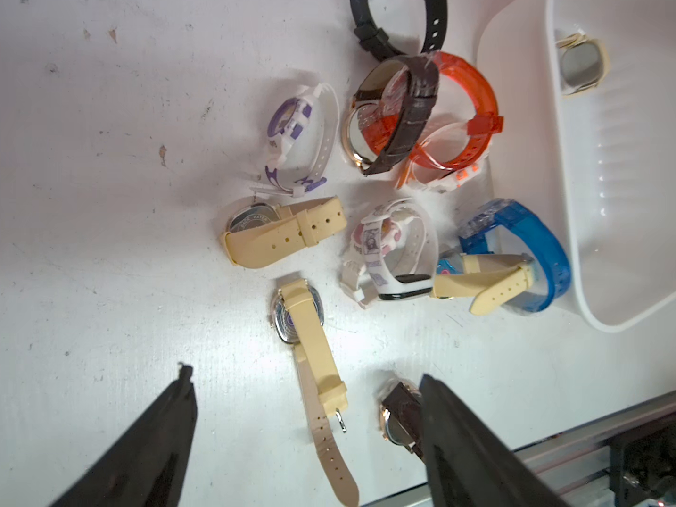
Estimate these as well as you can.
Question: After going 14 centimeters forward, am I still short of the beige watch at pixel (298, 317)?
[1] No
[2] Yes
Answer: 1

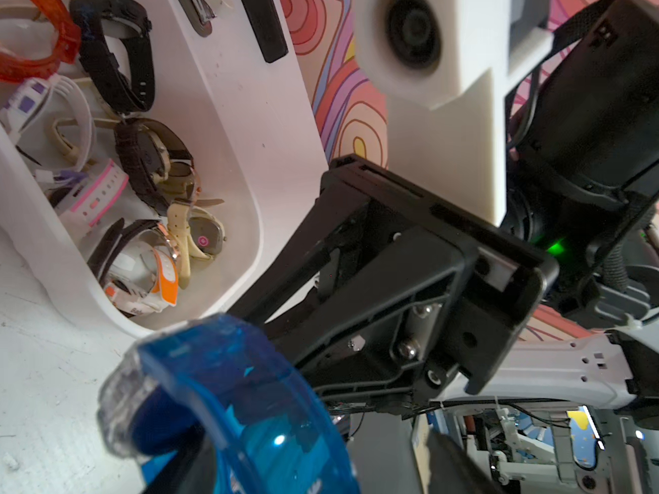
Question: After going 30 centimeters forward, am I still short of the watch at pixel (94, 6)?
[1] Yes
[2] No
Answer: 2

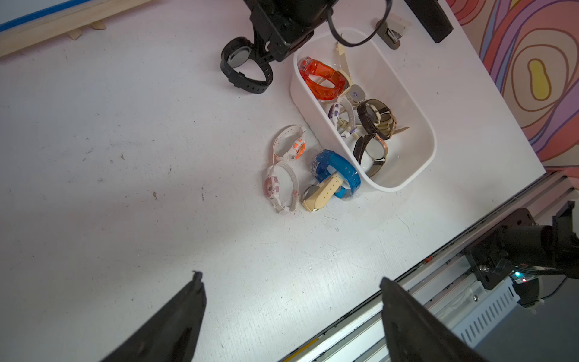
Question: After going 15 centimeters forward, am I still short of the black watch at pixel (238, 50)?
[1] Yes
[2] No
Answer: 1

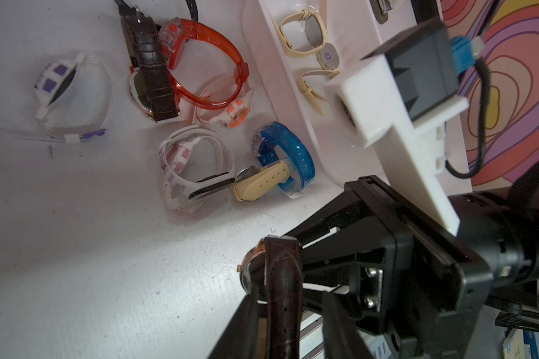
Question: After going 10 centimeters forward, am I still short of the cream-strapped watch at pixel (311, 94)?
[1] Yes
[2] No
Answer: 1

